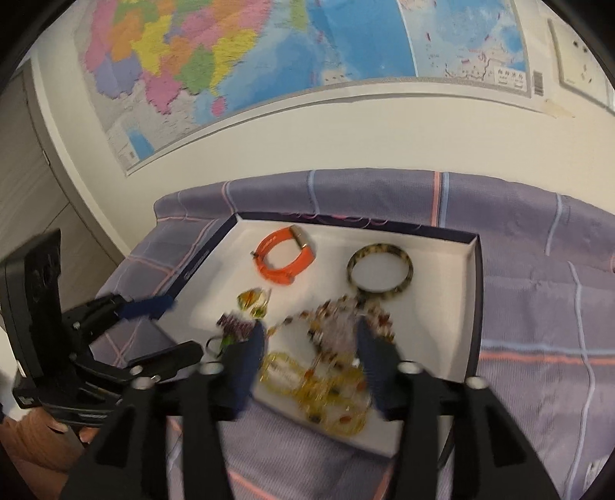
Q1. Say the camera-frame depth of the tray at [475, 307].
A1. 5.6 inches

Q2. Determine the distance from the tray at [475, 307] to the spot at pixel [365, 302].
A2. 3.6 inches

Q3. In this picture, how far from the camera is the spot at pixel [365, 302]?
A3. 7.5 inches

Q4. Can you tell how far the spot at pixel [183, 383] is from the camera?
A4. 2.6 inches

